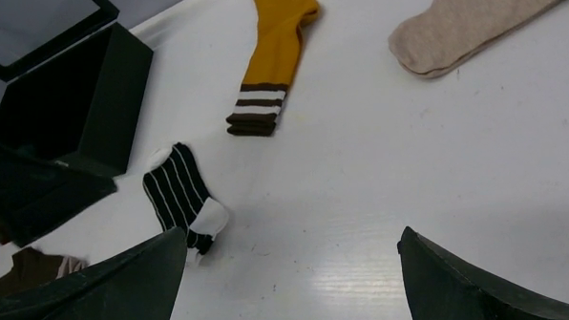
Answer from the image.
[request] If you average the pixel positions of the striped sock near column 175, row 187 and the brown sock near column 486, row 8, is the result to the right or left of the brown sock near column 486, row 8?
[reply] Left.
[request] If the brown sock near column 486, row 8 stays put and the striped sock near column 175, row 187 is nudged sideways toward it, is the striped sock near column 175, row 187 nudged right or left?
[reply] Right.
